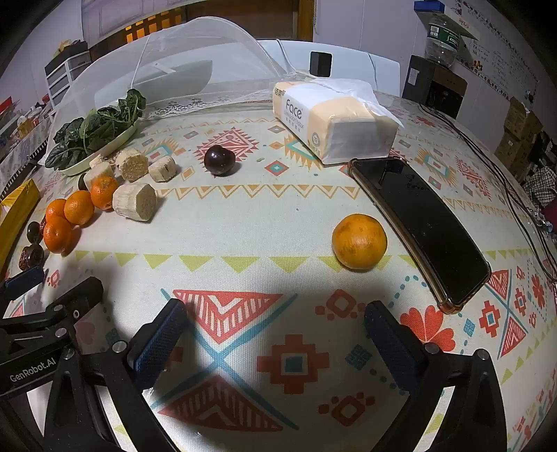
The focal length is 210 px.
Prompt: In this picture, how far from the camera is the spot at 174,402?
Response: 3 in from the camera.

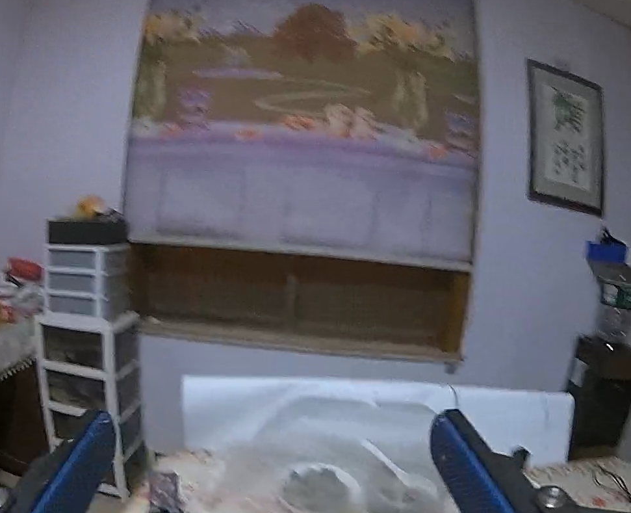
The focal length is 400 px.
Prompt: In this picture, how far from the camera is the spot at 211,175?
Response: 64 in from the camera.

